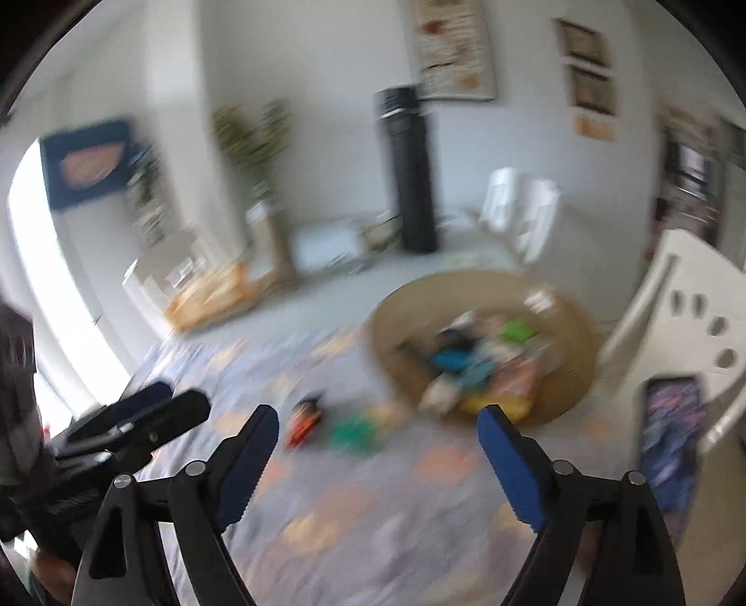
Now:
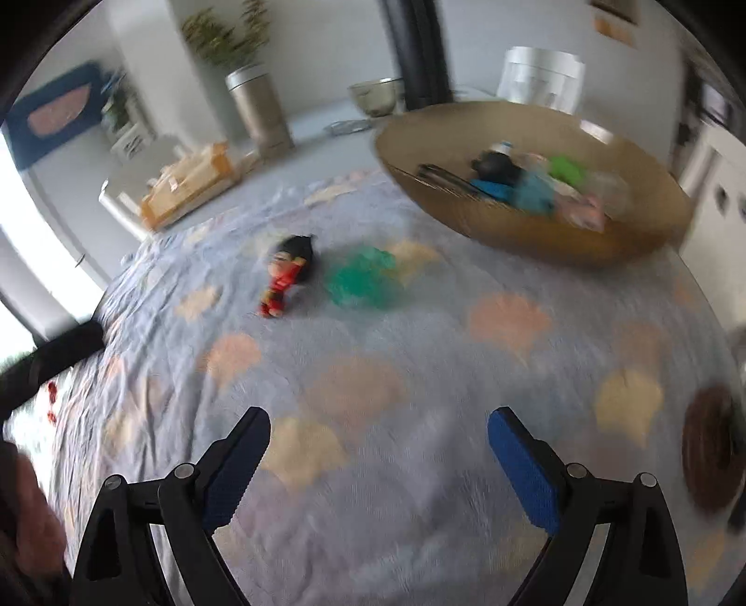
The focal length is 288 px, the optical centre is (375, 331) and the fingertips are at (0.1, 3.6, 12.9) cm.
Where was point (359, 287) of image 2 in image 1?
[353, 438]
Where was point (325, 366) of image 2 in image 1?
[330, 486]
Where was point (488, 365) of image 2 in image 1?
[428, 491]
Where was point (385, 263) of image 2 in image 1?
[372, 422]
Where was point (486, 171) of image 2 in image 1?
[447, 346]
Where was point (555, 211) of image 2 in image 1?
[490, 384]
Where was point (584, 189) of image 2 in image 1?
[525, 350]
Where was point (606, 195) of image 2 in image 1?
[541, 356]
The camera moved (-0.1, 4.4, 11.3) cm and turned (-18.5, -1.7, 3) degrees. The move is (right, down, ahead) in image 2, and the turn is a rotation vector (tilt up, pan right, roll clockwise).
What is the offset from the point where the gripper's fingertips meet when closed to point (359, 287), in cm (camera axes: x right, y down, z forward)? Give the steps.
Same point in image 1: (353, 438)
Lens distortion: too large to triangulate
Depth: about 18.1 cm
Right of the camera = (x - centre x) * depth / focal length = (359 - 375) * 18.1 / 288 = -1.0 cm
Down from the camera = (y - centre y) * depth / focal length = (287 - 331) * 18.1 / 288 = -2.8 cm
From the fingertips = (right, down, depth) - fingertips = (-1.0, -2.8, 18.1) - (0.1, 3.6, 12.9) = (-1.1, -6.4, 5.2) cm
Would the fingertips close on that exact spot? no
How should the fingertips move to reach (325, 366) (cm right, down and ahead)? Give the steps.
Same point in image 1: (330, 486)
Lens distortion: too large to triangulate
Depth: about 16.8 cm
Right of the camera = (x - centre x) * depth / focal length = (325 - 375) * 16.8 / 288 = -2.9 cm
Down from the camera = (y - centre y) * depth / focal length = (366 - 331) * 16.8 / 288 = 2.0 cm
From the fingertips = (right, down, depth) - fingertips = (-2.9, 2.0, 16.8) - (0.1, 3.6, 12.9) = (-3.0, -1.6, 3.9) cm
Would the fingertips close on that exact spot? no
